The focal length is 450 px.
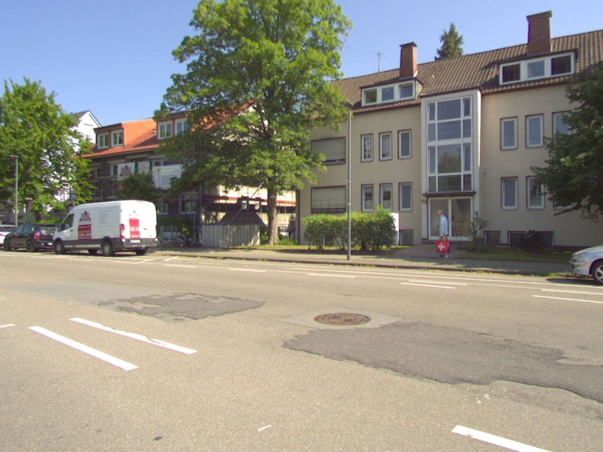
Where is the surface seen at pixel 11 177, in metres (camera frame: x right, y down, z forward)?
(-21.00, -3.41, 32.91)

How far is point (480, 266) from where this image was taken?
47.7ft

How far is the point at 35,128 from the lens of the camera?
32.6m

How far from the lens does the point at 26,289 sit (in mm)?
10139

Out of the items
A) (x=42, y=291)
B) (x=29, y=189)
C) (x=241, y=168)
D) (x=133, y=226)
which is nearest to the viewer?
(x=42, y=291)

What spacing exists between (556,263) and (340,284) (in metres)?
8.88

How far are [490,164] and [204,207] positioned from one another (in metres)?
19.1

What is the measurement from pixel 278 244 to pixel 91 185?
853 inches

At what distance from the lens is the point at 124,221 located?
2011 cm

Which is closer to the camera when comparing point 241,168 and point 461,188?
point 241,168

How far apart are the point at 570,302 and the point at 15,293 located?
1079cm

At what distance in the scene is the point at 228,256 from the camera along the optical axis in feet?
65.0

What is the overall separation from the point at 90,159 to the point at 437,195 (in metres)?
29.7

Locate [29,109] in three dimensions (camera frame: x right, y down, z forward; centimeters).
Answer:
(-2068, -861, 3441)

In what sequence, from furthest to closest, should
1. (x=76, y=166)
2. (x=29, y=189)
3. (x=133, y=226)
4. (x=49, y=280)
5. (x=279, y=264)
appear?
(x=76, y=166), (x=29, y=189), (x=133, y=226), (x=279, y=264), (x=49, y=280)

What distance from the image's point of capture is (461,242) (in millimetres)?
19448

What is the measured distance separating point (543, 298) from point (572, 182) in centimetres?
754

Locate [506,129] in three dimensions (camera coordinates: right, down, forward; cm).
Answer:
(1000, -458, 2152)

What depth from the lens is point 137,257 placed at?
67.4 ft

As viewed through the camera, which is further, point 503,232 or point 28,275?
point 503,232

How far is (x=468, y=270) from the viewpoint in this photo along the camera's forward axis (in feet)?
45.4

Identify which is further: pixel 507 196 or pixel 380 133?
pixel 380 133

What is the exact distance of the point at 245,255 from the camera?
66.4ft
